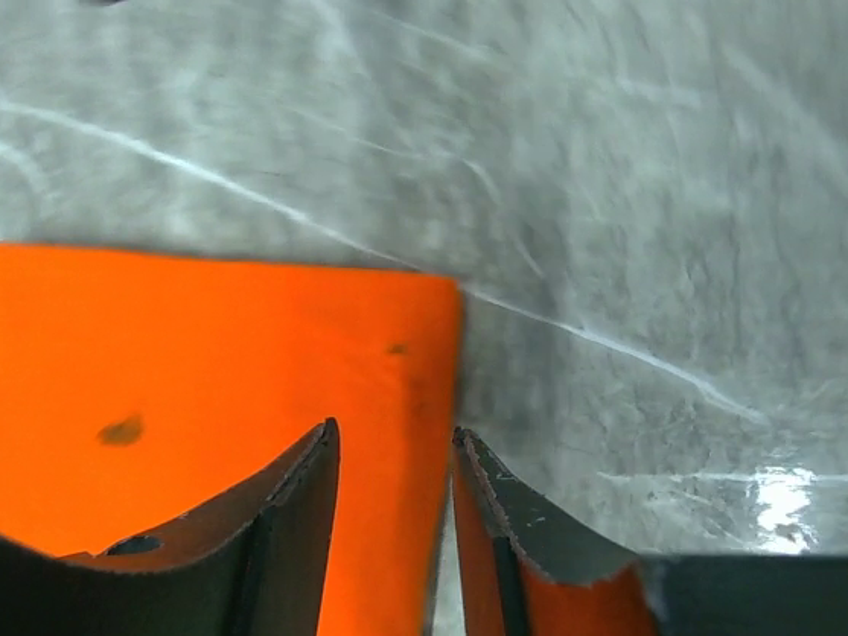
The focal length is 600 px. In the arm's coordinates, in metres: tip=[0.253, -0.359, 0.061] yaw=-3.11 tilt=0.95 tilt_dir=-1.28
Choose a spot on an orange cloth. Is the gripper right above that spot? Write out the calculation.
Orange cloth: pixel (140, 381)
Going straight down, the gripper lands at: (451, 426)
Offset right in the picture ~ -0.113 m
Offset up in the picture ~ 0.014 m
Picture right, in the arm's axes = (cos(yaw), sin(yaw)) = (cos(-3.11), sin(-3.11)) = (-1.000, -0.032)
Picture up, in the arm's axes = (-sin(yaw), cos(yaw)) = (0.032, -1.000)
Move = offset right * picture right + offset up * picture up = -0.113 * (-1.000, -0.032) + 0.014 * (0.032, -1.000) = (0.113, -0.010) m
New position = tip + move = (0.253, -0.359) + (0.113, -0.010) = (0.366, -0.369) m
Length of the move = sqrt(0.113**2 + (-0.010)**2) = 0.113 m
Lined up (within 0.02 m)? 0.113 >= 0.02, so no
